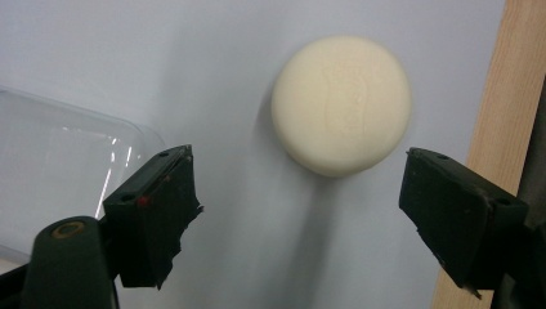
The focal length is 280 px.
Can I get the width of the round cream soap bar? I need it in centimetres. Answer in a sentence.
=> The breadth of the round cream soap bar is about 6.1 centimetres.
